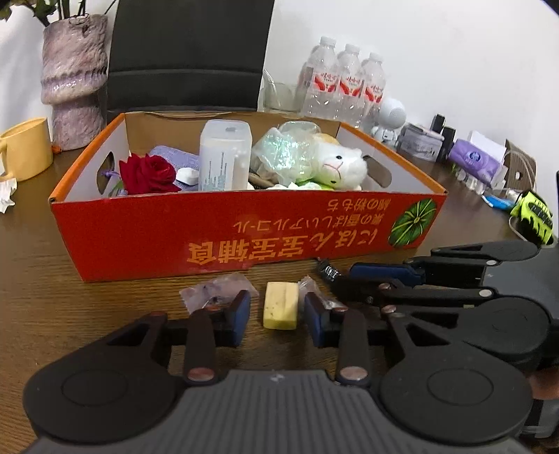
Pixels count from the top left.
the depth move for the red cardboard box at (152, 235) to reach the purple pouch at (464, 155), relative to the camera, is farther
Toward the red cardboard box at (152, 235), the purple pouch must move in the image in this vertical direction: down.
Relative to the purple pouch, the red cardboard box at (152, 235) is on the left in the image.
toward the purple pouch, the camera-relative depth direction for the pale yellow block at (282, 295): farther
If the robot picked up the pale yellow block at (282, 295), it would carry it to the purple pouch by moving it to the right in the frame.
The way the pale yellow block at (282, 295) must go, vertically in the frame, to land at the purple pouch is up.
